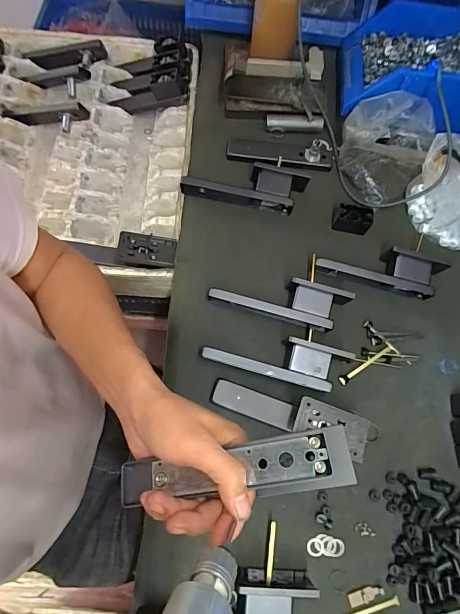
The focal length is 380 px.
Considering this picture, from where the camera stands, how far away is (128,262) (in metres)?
0.575

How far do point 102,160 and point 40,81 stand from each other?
0.214 meters

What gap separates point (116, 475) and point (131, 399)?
0.891ft

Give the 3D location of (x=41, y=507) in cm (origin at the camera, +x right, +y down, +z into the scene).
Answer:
(-21.4, 22.7, 43.3)

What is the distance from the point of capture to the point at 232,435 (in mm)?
314

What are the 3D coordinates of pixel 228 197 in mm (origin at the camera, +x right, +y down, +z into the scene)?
(-2, -165, 574)

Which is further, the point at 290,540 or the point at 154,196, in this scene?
the point at 154,196

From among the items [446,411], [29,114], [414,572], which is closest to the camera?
[414,572]

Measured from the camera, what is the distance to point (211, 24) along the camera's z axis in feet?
2.191

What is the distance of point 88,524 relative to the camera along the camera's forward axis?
0.528 metres

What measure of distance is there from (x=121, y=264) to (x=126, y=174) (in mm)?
205

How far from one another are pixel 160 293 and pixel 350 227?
1.038 feet

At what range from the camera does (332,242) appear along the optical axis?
1.899 feet

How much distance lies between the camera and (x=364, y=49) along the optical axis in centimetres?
63.9

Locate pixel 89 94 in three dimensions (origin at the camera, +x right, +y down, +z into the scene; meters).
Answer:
(-0.264, -0.398, 0.719)

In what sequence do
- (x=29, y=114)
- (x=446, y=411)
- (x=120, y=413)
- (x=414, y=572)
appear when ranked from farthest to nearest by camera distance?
(x=29, y=114)
(x=446, y=411)
(x=414, y=572)
(x=120, y=413)

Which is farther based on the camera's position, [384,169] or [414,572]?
[384,169]

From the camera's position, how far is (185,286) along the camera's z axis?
54.3 centimetres

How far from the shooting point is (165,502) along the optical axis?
0.276 m

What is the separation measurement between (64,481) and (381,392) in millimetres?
410

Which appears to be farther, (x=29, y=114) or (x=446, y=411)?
(x=29, y=114)

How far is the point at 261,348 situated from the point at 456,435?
27.5 centimetres

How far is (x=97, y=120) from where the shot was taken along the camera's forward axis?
70.5 centimetres
